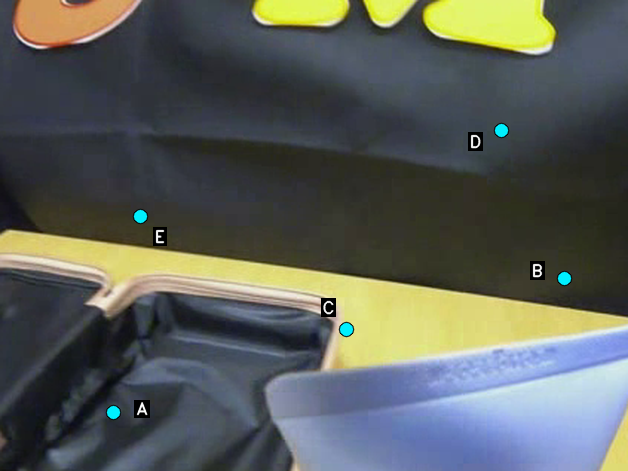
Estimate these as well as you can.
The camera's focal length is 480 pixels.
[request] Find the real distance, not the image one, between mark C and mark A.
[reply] around 10.6 in
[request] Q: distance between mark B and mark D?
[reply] around 9.5 in
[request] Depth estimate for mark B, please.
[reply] around 21.8 in
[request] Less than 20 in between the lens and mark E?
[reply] no
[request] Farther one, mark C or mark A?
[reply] mark C
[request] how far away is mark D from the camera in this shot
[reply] around 19.8 in
